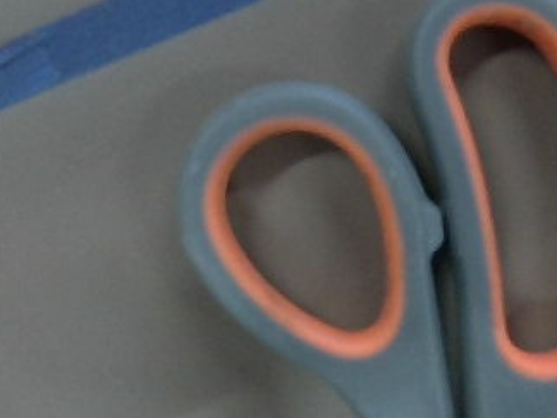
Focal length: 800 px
If I'm looking through this camera, how far away is the spot at column 109, row 102 (mm)? Roughly is fine.
Answer:
144 mm.
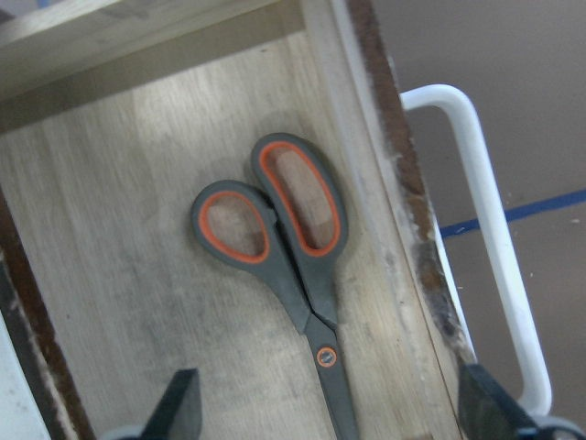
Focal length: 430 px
If I'm looking through this camera, how far away is the spot at column 398, row 288 (mm)? Roughly is fine.
Answer:
193 mm.
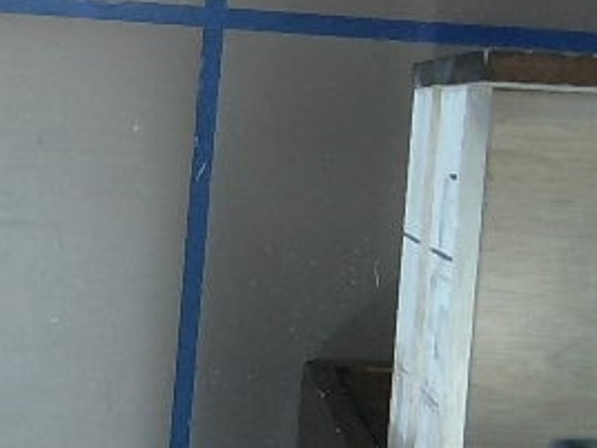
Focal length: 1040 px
If I'm looking through this camera, how far away is the spot at column 513, row 395 (mm)? Roughly is fine.
Answer:
404 mm.
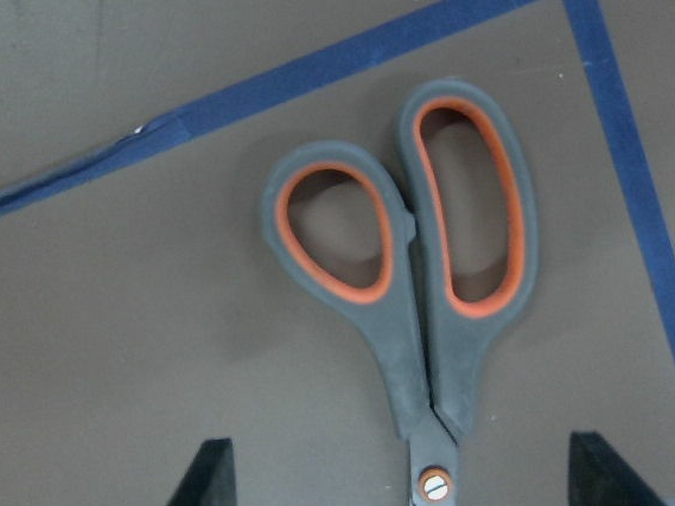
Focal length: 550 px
If I'm looking through this camera, how far away is the spot at column 261, row 335 (mm)? Roughly is fine.
Answer:
171 mm.
